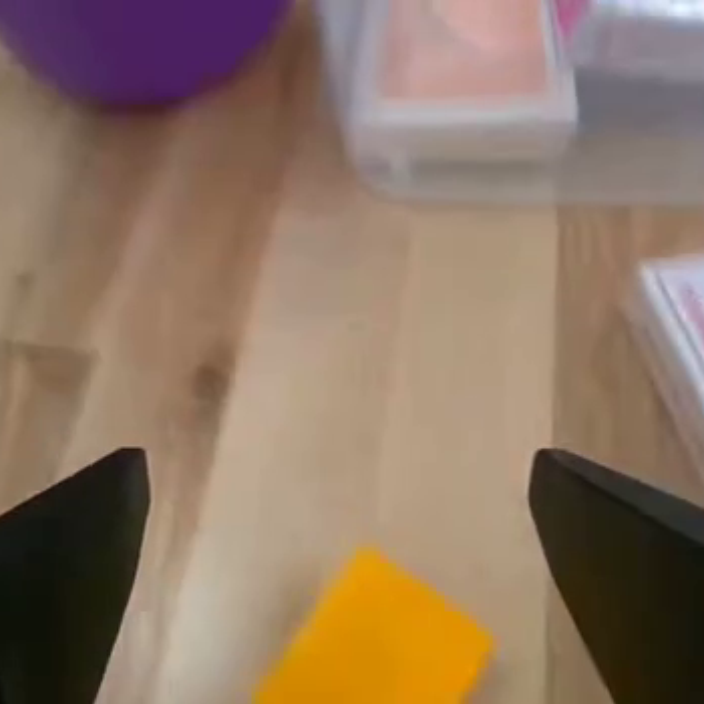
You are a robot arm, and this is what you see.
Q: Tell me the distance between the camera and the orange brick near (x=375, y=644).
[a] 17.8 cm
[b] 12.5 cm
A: [b]
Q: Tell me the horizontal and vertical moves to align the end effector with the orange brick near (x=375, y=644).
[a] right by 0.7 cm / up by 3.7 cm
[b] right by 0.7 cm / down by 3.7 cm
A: [b]
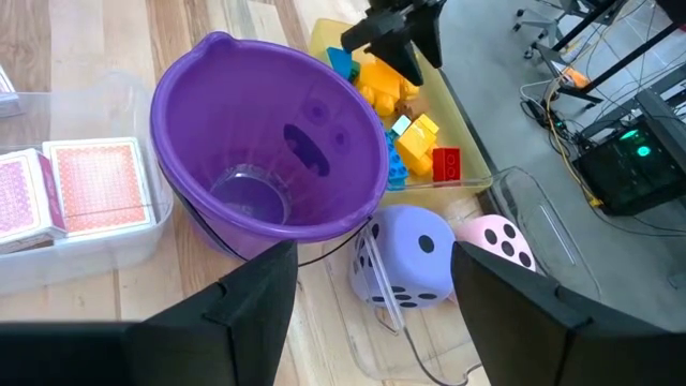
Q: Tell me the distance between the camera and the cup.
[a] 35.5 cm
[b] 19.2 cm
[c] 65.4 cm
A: [a]
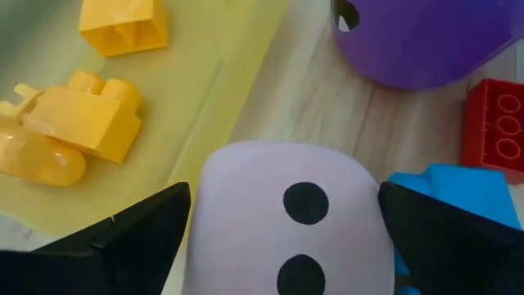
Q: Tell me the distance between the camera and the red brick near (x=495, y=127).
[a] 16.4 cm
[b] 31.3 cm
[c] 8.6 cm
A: [a]
